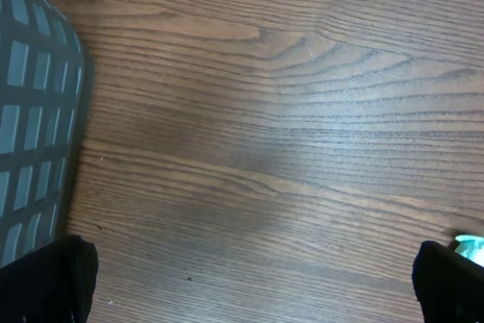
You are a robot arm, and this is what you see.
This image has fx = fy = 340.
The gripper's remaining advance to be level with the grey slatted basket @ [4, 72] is 9.2 centimeters.
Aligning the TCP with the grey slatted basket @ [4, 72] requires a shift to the left.
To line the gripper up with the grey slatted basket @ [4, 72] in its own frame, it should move 12.1 centimeters left and 2.8 centimeters up.
